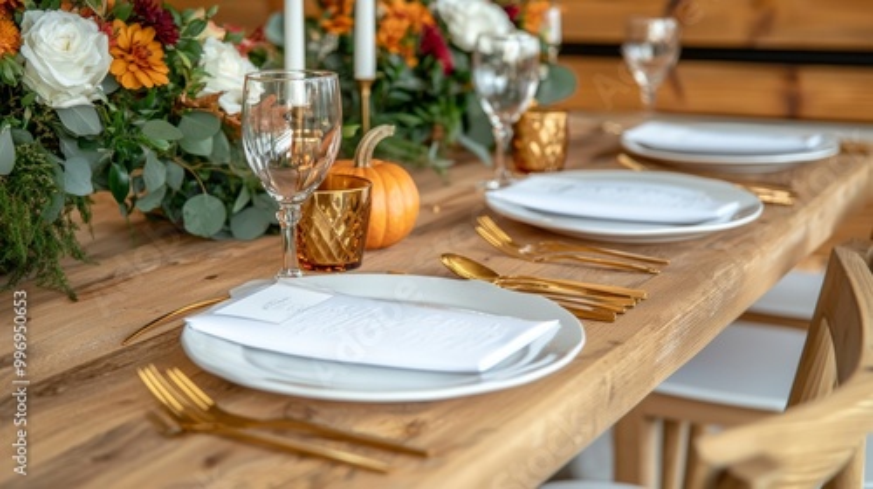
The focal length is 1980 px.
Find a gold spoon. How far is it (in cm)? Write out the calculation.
Pixel: (533, 282)
Edge pixels: (442, 262), (645, 297)
Apparent span = sqrt((645 - 442)^2 + (297 - 262)^2) = 206 px
Actual span: about 16.8 cm
Distance = focal length * actual span / apparent span = 1980 * 16.8 / 206 = 161.5 cm
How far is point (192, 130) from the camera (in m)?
1.695
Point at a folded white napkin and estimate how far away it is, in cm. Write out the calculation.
Pixel: (367, 330)
Edge pixels: (189, 316), (552, 330)
Apparent span = sqrt((552 - 189)^2 + (330 - 316)^2) = 363 px
Actual span: about 25.0 cm
Distance = focal length * actual span / apparent span = 1980 * 25.0 / 363 = 136.4 cm
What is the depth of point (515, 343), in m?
1.327
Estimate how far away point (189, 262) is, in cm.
168.3
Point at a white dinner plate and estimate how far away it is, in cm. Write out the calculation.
Pixel: (395, 379)
Edge pixels: (196, 362), (584, 330)
Apparent span = sqrt((584 - 196)^2 + (362 - 330)^2) = 389 px
Actual span: about 25.8 cm
Distance = focal length * actual span / apparent span = 1980 * 25.8 / 389 = 131.3 cm
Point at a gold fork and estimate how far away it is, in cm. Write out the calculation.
Pixel: (281, 425)
Edge pixels: (149, 369), (428, 453)
Apparent span = sqrt((428 - 149)^2 + (453 - 369)^2) = 291 px
Actual span: about 19.0 cm
Distance = focal length * actual span / apparent span = 1980 * 19.0 / 291 = 129.3 cm
